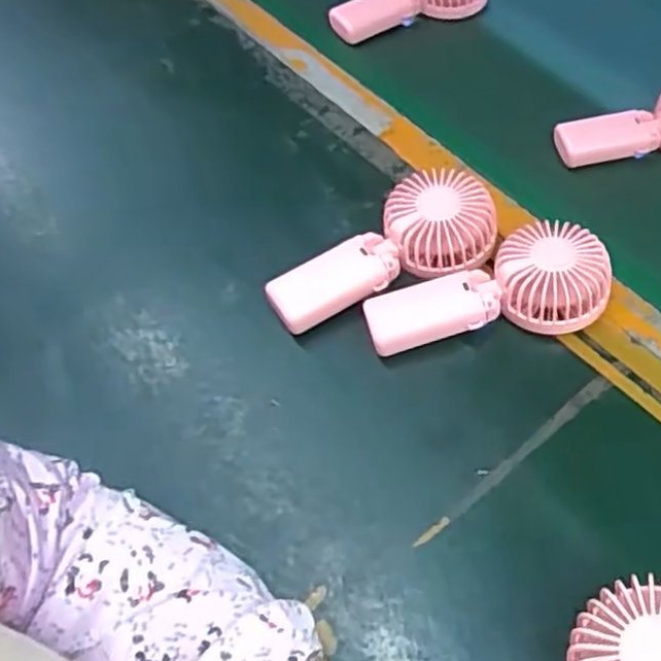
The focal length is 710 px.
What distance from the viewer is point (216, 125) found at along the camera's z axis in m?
0.675

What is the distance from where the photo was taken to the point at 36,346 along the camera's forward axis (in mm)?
562

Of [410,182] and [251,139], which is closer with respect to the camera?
[410,182]

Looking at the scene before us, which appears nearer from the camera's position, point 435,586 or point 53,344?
point 435,586

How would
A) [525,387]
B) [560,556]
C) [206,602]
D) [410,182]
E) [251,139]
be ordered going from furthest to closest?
[251,139]
[410,182]
[525,387]
[560,556]
[206,602]

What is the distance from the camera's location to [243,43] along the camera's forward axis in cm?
74.5

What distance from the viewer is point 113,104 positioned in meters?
0.695

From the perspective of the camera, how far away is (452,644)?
1.341 ft

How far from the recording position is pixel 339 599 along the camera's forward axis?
43.5 cm

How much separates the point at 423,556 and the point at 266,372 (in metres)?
0.171

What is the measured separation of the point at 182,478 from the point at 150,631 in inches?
4.92

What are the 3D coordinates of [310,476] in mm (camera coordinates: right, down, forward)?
(-8, 93, 482)

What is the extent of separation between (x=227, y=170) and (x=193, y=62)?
0.144 metres

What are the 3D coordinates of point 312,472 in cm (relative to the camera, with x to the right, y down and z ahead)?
(-0.7, 9.1, 48.3)

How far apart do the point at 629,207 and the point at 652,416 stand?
231mm

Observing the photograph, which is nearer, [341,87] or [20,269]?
[20,269]

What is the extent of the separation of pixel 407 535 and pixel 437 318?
0.148 metres

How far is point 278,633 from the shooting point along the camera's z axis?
374 mm

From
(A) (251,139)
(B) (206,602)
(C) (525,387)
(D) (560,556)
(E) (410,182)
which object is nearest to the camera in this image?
(B) (206,602)

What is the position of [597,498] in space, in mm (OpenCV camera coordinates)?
(173, 110, 441)

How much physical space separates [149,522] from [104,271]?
0.240m

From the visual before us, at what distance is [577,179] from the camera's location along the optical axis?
64.2cm

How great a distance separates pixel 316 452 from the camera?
0.491 m
